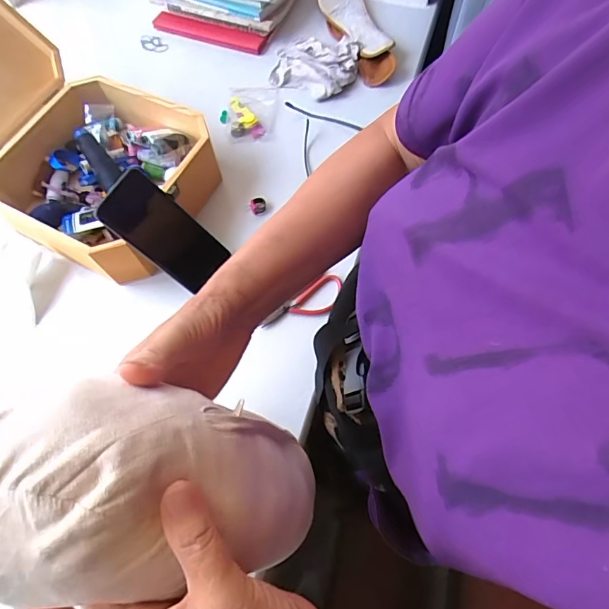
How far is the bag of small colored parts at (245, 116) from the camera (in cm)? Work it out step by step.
Edge pixels: (220, 112), (276, 112)
Actual size ≈ 8.8 cm
Size in pixels = 276 - 220 = 56 px
Focal length ≈ 430 px
Distance from the camera = focal length * actual size / size in pixels = 430 * 8.8 / 56 = 67.6 cm
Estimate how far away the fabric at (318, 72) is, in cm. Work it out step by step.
Edge pixels: (270, 71), (357, 71)
Actual size ≈ 14.5 cm
Size in pixels = 357 - 270 = 87 px
Distance from the camera = focal length * actual size / size in pixels = 430 * 14.5 / 87 = 71.7 cm
